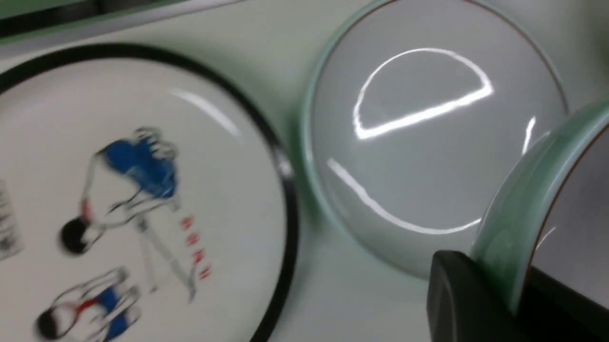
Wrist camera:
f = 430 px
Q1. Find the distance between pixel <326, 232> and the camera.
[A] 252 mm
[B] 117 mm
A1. A

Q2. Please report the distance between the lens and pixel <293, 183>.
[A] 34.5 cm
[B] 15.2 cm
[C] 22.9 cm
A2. C

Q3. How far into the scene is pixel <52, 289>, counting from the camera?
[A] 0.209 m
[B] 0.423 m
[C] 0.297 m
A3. A

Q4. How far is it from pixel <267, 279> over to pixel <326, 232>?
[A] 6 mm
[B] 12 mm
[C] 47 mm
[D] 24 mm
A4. C

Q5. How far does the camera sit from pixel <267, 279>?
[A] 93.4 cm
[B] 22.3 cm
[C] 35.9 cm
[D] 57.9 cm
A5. B

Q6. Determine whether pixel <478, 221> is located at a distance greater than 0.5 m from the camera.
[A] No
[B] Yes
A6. A

